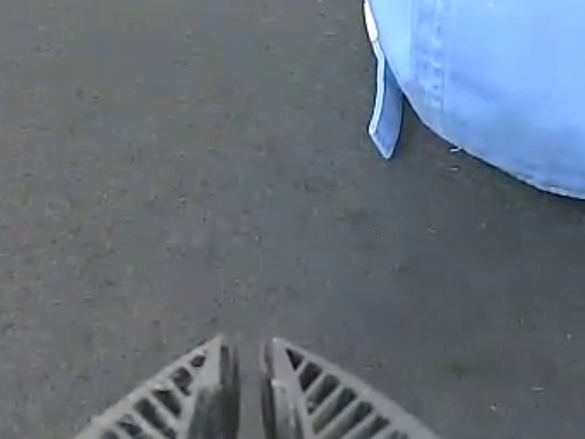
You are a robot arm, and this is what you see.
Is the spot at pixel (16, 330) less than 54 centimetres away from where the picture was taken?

Yes

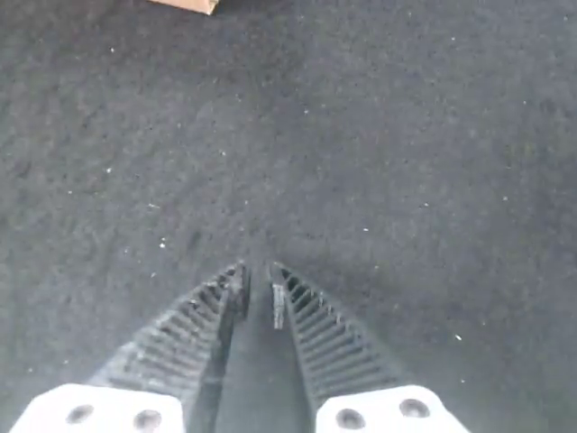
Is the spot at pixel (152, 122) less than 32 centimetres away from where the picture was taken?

Yes

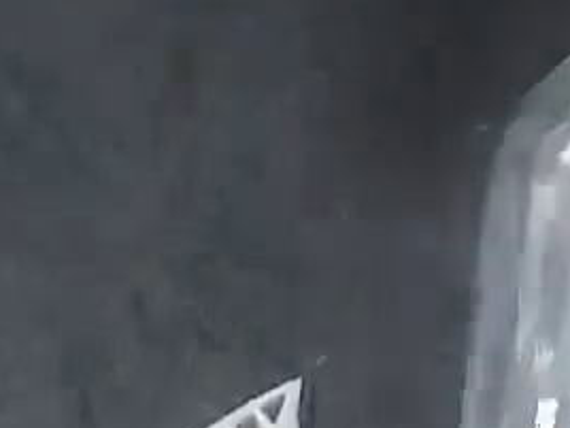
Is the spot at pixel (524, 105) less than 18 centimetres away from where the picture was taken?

Yes

